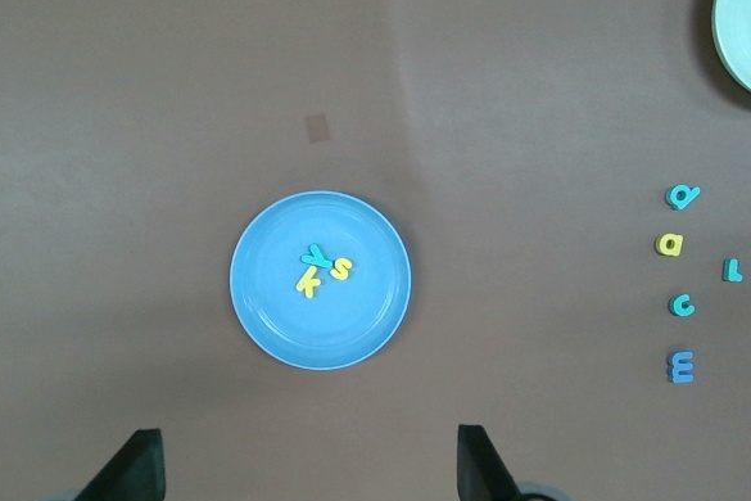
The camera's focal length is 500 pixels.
[request] Tell me whether the jaws would still fall short of the blue plate seen at column 320, row 279 once pushed 300 millimetres along their axis.
[reply] Yes.
